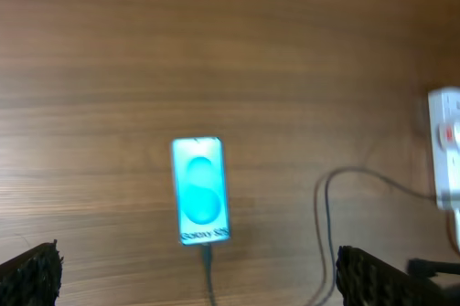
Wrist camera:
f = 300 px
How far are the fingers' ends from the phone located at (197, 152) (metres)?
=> 0.325
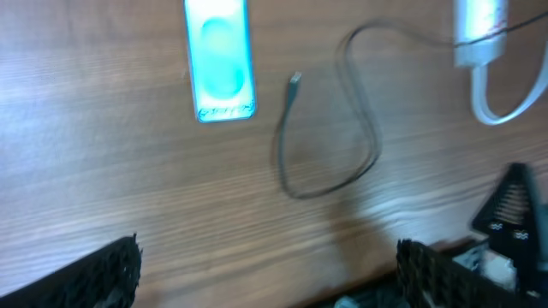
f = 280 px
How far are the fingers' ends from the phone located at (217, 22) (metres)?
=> 0.302
